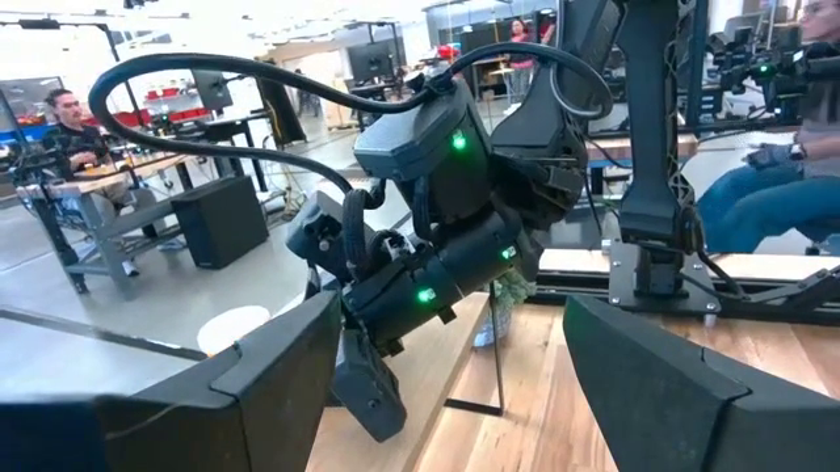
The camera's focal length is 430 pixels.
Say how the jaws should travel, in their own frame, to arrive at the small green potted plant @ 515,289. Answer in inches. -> 3.9 in to the right, 7.0 in down, 14.5 in forward
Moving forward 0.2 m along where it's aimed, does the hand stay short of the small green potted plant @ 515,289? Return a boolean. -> True
